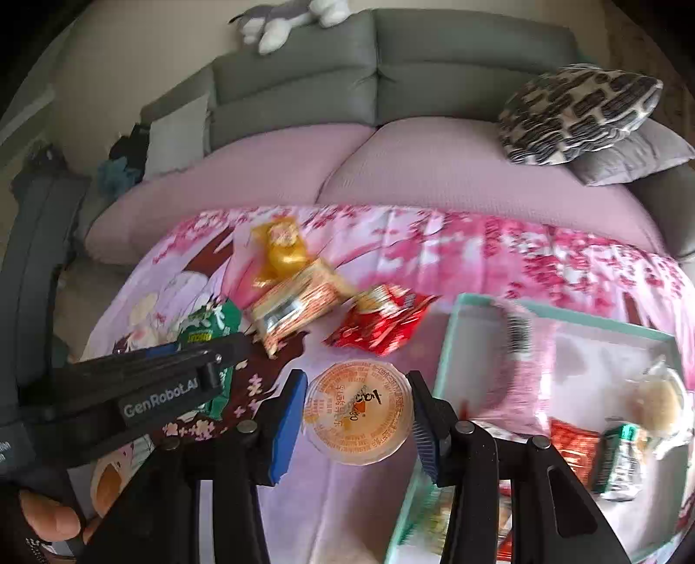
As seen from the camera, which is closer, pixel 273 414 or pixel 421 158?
pixel 273 414

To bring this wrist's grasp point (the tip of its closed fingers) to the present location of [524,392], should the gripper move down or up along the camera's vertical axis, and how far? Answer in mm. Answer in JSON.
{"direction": "down", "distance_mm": 22}

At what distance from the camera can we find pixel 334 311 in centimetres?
26.3

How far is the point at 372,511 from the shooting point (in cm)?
14.8

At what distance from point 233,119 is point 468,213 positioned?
109.3 cm

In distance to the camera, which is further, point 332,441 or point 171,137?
point 171,137

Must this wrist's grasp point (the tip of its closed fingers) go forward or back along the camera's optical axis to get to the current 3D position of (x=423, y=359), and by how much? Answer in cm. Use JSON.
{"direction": "forward", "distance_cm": 8.7}

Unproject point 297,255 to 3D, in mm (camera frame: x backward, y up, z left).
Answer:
(-280, 54, 59)

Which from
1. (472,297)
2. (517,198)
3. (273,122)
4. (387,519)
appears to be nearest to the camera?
(387,519)

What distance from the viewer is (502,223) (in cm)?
30.7

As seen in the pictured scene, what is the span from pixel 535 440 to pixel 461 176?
1.404 feet

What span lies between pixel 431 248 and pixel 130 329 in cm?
42.7

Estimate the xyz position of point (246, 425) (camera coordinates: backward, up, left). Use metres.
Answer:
(-0.077, -0.039, 0.035)

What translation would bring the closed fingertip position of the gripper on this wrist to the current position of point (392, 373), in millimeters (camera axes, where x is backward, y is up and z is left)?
(16, 7, -17)

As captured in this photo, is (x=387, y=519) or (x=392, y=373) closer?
(x=392, y=373)

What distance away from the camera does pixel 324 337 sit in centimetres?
24.6

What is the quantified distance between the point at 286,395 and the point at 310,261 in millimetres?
184

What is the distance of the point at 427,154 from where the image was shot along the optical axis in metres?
0.44

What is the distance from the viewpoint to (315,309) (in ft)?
0.79

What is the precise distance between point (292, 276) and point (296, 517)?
21.8 cm

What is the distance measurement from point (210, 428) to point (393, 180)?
43.7 cm

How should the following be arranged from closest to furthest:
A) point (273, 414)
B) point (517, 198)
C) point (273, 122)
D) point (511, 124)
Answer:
1. point (273, 414)
2. point (517, 198)
3. point (511, 124)
4. point (273, 122)

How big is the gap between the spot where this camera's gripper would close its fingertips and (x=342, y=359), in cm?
10.1

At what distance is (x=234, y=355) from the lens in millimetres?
145

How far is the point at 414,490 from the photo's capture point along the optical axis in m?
0.13

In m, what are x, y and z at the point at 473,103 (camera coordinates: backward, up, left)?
(-0.586, 0.630, -0.375)

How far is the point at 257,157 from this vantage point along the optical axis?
0.66 meters
